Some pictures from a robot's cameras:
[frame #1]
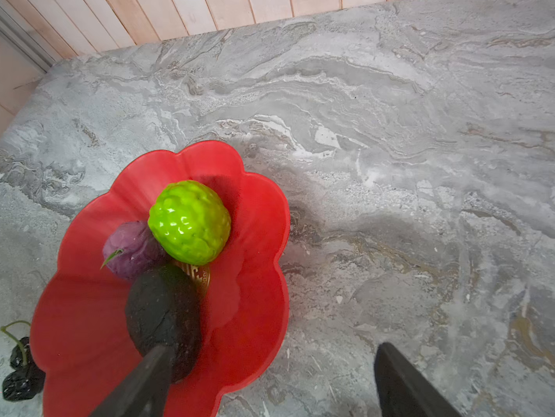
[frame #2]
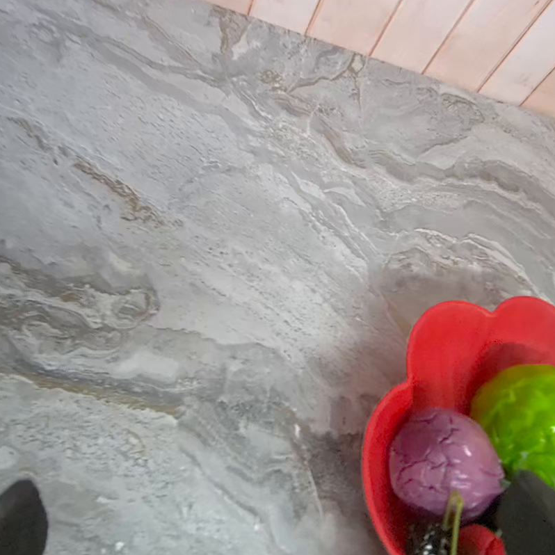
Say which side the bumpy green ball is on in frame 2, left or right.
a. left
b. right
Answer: b
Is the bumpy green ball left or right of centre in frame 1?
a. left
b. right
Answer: a
